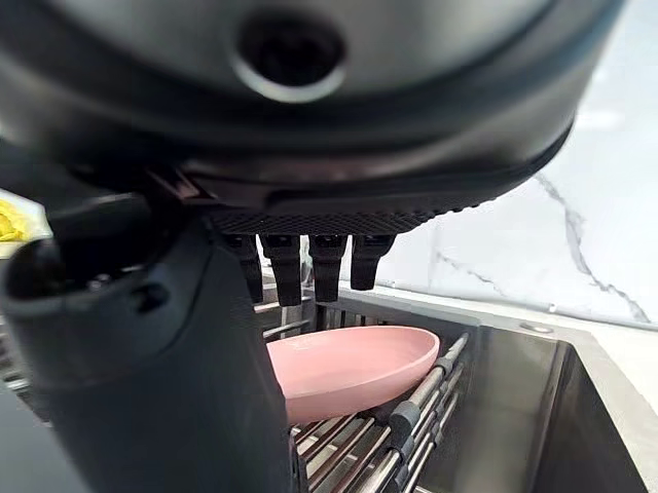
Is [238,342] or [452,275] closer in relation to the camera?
[238,342]

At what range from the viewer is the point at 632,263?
37.7 cm

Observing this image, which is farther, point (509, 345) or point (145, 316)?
point (509, 345)

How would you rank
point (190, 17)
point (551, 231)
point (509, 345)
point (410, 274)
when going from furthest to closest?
point (410, 274) → point (551, 231) → point (509, 345) → point (190, 17)

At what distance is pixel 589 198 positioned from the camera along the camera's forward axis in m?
0.39

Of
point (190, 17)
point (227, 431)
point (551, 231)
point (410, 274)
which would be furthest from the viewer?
point (410, 274)

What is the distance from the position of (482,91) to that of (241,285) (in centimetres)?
5.6

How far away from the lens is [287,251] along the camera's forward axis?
6.03 inches

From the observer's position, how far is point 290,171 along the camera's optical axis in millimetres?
56

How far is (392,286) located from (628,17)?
1.528 feet

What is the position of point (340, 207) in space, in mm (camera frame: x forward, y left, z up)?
(68, -3, 11)

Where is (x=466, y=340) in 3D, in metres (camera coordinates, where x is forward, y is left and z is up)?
(0.309, -0.138, -0.083)

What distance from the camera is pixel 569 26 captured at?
0.133 feet

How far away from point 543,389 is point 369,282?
245 mm

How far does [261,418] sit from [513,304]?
48.7 centimetres

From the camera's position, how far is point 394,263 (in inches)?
22.03

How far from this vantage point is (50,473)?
11.0 centimetres

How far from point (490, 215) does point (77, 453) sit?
508mm

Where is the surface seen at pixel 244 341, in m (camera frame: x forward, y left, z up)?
(0.066, 0.018, -0.018)

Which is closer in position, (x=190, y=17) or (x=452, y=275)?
(x=190, y=17)

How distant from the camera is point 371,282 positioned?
176 mm

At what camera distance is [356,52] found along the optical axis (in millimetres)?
41

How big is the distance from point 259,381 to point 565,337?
327 millimetres
